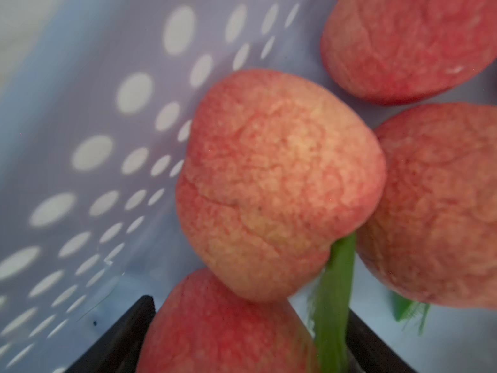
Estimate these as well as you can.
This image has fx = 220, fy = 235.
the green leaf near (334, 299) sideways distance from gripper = Right by 3 cm
